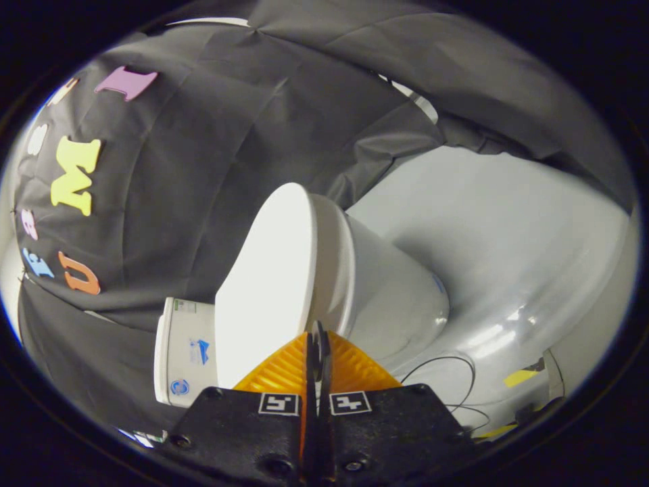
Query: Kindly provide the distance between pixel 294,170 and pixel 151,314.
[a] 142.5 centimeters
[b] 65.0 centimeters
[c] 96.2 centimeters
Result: [a]
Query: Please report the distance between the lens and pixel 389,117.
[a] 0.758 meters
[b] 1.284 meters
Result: [a]
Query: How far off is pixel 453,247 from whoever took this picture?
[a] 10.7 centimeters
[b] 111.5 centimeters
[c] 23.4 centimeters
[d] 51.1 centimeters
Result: [d]
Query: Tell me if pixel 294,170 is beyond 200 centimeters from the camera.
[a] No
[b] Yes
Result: [a]
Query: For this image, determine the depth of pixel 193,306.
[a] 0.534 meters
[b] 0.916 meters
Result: [a]
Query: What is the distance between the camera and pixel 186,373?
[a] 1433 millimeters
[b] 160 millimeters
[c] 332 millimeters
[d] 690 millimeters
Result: [c]
